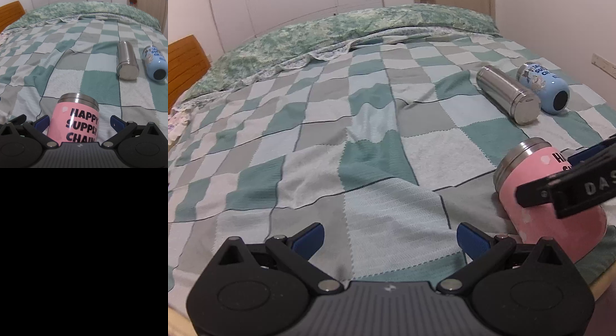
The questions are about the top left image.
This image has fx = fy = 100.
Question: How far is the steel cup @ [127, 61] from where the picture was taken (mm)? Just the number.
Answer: 232

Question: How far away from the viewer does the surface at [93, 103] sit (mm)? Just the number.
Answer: 150

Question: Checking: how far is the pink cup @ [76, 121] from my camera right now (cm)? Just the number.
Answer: 12.1

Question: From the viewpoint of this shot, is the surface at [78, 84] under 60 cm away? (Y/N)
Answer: Y

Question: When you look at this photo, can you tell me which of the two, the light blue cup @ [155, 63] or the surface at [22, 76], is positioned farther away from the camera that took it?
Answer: surface at [22, 76]

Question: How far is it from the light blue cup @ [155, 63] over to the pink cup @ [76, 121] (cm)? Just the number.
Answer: 26.4

